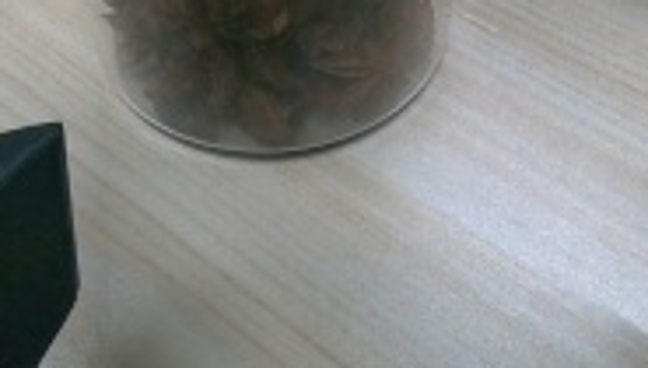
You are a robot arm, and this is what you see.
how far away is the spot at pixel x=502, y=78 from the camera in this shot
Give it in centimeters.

13.5 centimeters.

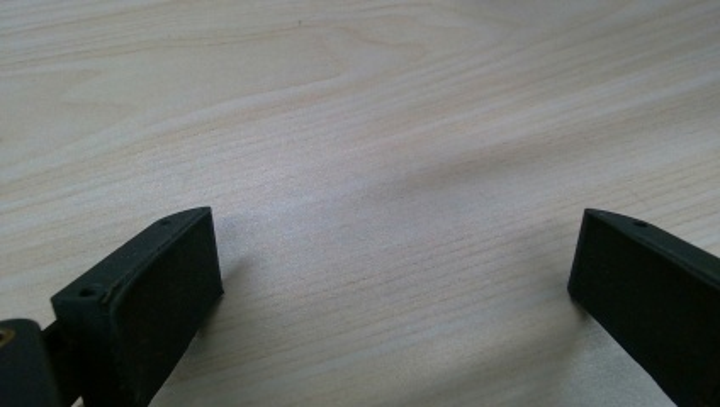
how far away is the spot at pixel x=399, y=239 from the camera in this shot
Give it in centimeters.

10.3 centimeters.

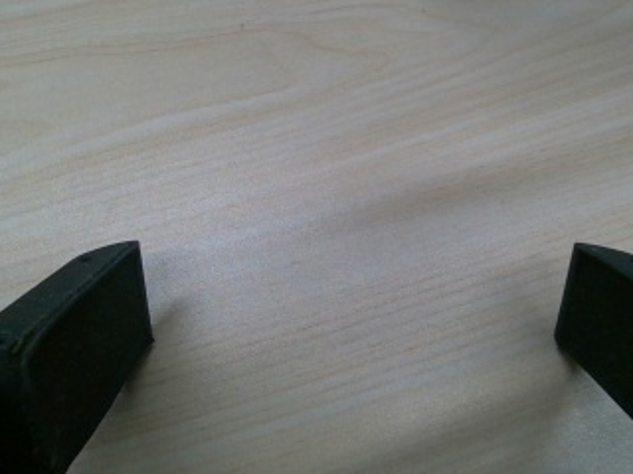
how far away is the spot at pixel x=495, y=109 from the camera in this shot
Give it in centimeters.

12.7 centimeters.

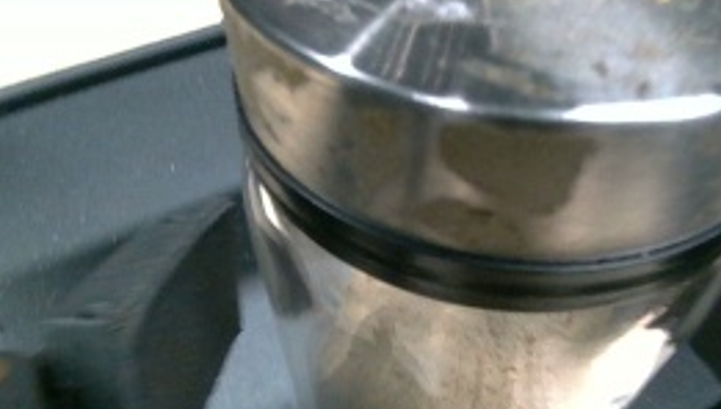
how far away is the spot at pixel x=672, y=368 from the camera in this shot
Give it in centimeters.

13.5 centimeters.

